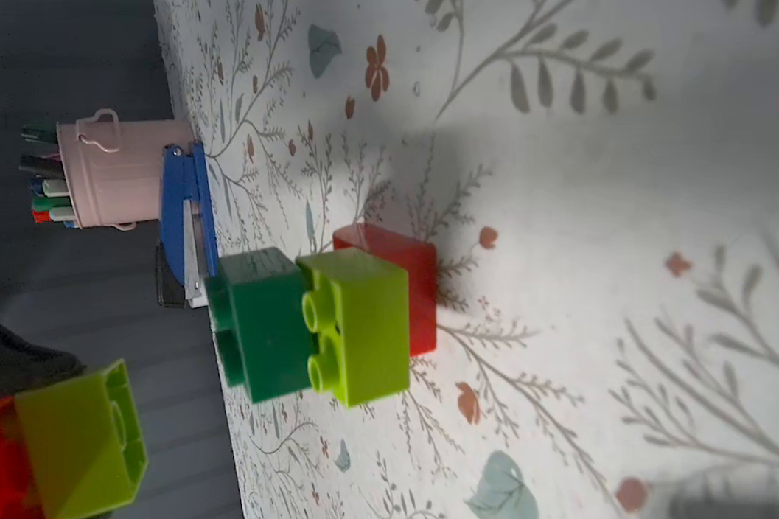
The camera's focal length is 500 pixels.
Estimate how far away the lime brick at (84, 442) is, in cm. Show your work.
True size ≈ 3.1 cm
Endpoints: (65, 380), (107, 512)
Size in pixels = √((107 - 65)² + (512 - 380)²) = 139 px
Distance from the camera = focal length × true size / size in pixels = 500 × 3.1 / 139 = 11.2 cm
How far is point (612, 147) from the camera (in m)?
0.088
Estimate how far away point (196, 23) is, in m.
0.378
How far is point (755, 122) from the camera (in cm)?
6.8
